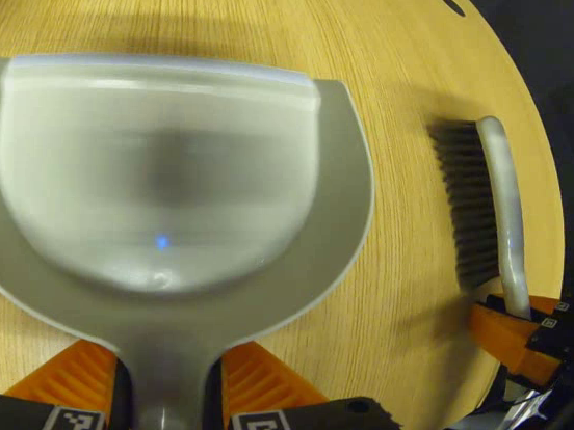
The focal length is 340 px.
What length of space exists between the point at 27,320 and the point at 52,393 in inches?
2.59

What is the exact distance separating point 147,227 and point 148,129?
0.048 m

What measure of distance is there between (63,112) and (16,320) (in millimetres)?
113

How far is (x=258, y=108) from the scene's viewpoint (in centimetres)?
14.5

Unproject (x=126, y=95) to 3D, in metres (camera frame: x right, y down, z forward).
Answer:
(-0.065, -0.059, 0.118)

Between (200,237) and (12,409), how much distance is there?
100 mm

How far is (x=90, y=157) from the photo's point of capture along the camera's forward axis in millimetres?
113

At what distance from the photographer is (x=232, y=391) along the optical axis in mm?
89

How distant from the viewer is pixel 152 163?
0.409 feet

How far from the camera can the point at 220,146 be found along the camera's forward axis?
13.8cm

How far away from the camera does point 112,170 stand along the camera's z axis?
117 millimetres

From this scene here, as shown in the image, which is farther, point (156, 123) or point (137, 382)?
point (156, 123)

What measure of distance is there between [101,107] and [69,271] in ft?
0.263

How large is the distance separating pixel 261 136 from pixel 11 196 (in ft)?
0.373

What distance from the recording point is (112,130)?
117 mm

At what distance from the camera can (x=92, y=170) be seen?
11.4 centimetres

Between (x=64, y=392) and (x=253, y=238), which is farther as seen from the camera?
(x=253, y=238)

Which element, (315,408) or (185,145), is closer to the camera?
(315,408)

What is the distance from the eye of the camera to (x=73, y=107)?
0.357ft

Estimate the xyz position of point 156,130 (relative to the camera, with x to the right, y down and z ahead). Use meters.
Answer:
(-0.053, -0.041, 0.125)

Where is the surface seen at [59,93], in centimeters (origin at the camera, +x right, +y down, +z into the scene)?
(-9.2, -5.9, 10.5)
